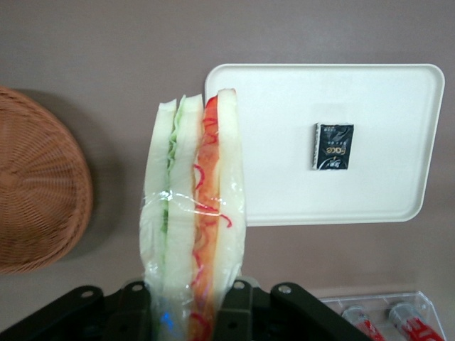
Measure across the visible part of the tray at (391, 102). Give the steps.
Physical span ≈ 27.2 cm
Edge pixels: (324, 65), (324, 223)
Span in pixels = 223 - 65 = 158 px
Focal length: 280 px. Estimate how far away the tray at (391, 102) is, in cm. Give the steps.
Depth = focal length × physical span / span in pixels = 280 × 27.2 / 158 = 48.2 cm
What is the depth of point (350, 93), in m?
0.45
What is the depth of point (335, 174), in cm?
48.0
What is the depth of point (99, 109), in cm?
43.7
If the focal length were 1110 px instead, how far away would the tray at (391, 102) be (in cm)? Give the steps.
Depth = focal length × physical span / span in pixels = 1110 × 27.2 / 158 = 191.1 cm
